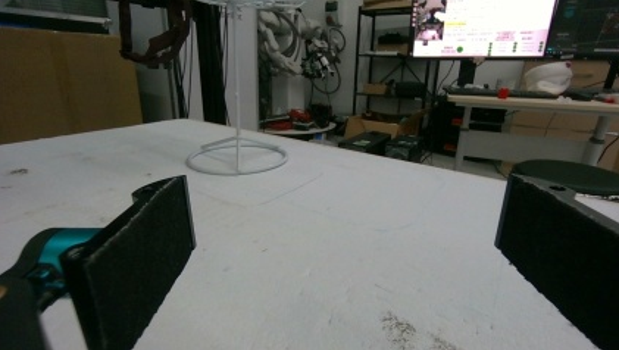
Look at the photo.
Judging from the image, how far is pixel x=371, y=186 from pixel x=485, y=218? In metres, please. 0.120m.
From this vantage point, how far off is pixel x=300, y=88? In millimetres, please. 3039mm.
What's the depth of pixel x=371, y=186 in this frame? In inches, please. 14.3in.
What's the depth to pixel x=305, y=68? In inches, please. 118.0in.
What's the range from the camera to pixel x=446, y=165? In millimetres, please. 2497mm.
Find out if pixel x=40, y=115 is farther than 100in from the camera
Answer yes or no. No.
